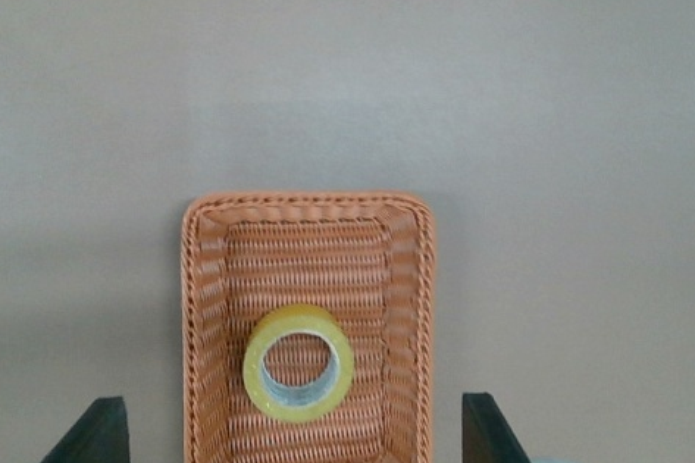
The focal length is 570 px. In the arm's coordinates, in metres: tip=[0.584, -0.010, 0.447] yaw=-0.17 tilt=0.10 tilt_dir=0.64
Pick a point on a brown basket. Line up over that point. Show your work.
Brown basket: pixel (347, 253)
Spot straight below the gripper: (291, 235)
Offset right in the picture ≈ 0.059 m
Offset up in the picture ≈ -0.020 m
Picture right, in the arm's axes = (cos(yaw), sin(yaw)) = (cos(-0.17), sin(-0.17)) = (0.986, -0.169)
Picture up, in the arm's axes = (-sin(yaw), cos(yaw)) = (0.169, 0.986)
Move = offset right * picture right + offset up * picture up = 0.059 * (0.986, -0.169) + (-0.020) * (0.169, 0.986) = (0.055, -0.030) m
Target = tip + move = (0.584, -0.010) + (0.055, -0.030) = (0.639, -0.040) m
Distance to move = sqrt(0.055^2 + (-0.030)^2) = 0.063 m
Lined up to begin with (within 0.02 m)? 0.063 >= 0.02, so no
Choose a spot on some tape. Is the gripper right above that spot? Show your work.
Tape: pixel (297, 404)
Spot straight below the gripper: (291, 235)
Offset right in the picture ≈ 0.004 m
Offset up in the picture ≈ -0.169 m
Picture right, in the arm's axes = (cos(yaw), sin(yaw)) = (cos(-0.17), sin(-0.17)) = (0.986, -0.169)
Picture up, in the arm's axes = (-sin(yaw), cos(yaw)) = (0.169, 0.986)
Move = offset right * picture right + offset up * picture up = 0.004 * (0.986, -0.169) + (-0.169) * (0.169, 0.986) = (-0.025, -0.167) m
Target = tip + move = (0.584, -0.010) + (-0.025, -0.167) = (0.559, -0.177) m
Distance to move = sqrt((-0.025)^2 + (-0.167)^2) = 0.169 m
Lined up (within 0.02 m)? 0.169 >= 0.02, so no
